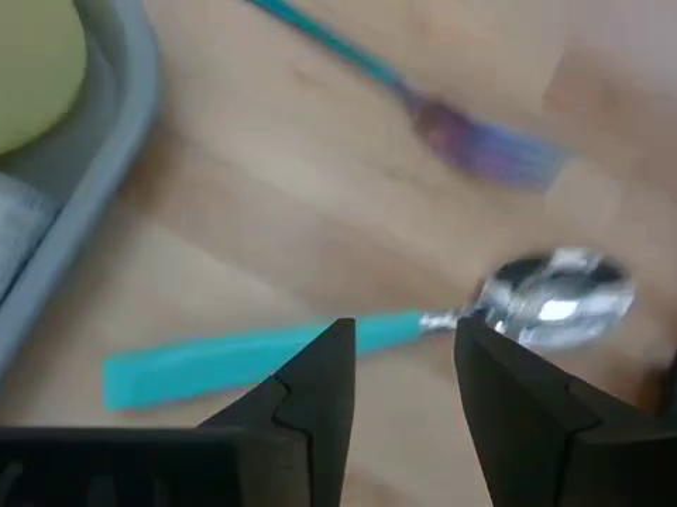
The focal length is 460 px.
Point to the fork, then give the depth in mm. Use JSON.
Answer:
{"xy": [435, 114], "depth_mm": 204}

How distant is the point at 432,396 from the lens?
0.18 metres

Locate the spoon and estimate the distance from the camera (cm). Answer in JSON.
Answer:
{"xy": [375, 335], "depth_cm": 17.5}

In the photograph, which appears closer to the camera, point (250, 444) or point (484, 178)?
point (250, 444)

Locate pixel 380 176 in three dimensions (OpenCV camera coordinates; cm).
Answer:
(1.8, -3.3, 19.6)

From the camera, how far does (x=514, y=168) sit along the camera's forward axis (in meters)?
0.20

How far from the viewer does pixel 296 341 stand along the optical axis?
171 mm

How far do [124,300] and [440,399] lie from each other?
0.13 metres

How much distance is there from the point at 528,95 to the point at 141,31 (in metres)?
0.17

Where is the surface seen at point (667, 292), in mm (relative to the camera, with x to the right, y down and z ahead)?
(147, 17, 195)

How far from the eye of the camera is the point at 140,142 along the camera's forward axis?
0.19 metres

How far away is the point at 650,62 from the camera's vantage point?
22.1cm

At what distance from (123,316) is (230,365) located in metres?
0.05

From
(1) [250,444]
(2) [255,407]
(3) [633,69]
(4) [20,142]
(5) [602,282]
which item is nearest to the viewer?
(1) [250,444]

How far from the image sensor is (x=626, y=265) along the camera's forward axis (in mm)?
197

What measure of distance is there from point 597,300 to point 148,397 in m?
0.18

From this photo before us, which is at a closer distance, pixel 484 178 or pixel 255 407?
pixel 255 407

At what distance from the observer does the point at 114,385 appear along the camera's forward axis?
15.6 centimetres

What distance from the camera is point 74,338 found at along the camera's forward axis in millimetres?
171
